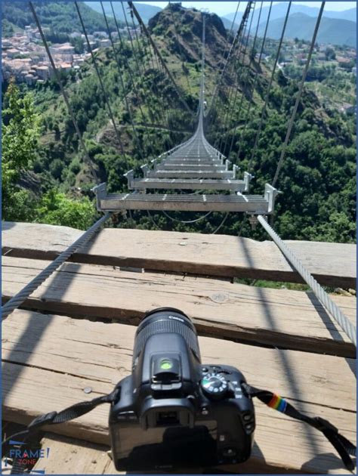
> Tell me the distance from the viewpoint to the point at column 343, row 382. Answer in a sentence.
The distance between the lens and the point at column 343, row 382 is 61.9 centimetres.
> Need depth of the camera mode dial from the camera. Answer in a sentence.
The z-distance from the camera to the camera mode dial is 50.0 centimetres.
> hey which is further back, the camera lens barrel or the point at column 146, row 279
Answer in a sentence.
Checking the camera lens barrel against the point at column 146, row 279, the farther from the camera turns out to be the point at column 146, row 279.
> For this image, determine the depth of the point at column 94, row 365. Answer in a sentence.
Seen from the camera, the point at column 94, row 365 lies at a depth of 63.5 centimetres.
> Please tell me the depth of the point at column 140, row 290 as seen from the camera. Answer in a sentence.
The point at column 140, row 290 sits 77.8 centimetres from the camera.
